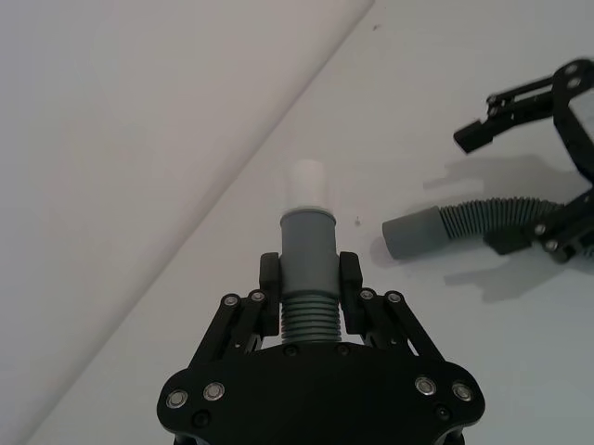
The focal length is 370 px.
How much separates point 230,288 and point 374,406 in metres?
0.209

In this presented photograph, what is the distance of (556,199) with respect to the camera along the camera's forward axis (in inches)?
9.32

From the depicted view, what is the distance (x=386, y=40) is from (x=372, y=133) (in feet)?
0.516

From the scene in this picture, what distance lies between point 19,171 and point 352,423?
0.265m

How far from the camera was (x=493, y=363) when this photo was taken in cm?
19.5

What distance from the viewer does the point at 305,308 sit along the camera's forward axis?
0.461 feet

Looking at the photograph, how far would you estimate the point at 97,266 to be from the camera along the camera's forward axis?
302mm

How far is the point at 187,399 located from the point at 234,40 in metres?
0.342

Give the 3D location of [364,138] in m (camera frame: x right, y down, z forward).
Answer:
(0.063, -0.079, 0.335)

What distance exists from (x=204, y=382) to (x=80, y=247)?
0.239m

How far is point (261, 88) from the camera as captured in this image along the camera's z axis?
0.395m

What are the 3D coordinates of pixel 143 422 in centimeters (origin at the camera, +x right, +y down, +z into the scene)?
(-10.5, 13.6, 24.9)

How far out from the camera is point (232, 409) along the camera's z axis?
0.093 metres

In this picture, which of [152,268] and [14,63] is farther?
[152,268]

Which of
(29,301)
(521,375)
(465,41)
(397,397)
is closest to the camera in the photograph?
(397,397)

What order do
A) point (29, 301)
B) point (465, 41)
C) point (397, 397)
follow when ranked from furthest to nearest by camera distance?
point (465, 41) > point (29, 301) > point (397, 397)

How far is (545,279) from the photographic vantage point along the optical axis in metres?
0.211

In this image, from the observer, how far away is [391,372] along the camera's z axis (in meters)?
0.103

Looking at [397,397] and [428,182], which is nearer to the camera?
[397,397]

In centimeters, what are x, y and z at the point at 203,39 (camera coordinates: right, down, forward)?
(-8.3, -16.6, 32.5)

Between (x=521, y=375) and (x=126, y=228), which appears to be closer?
(x=521, y=375)

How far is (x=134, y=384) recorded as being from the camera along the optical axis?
0.271 meters

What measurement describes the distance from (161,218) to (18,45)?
6.39 inches
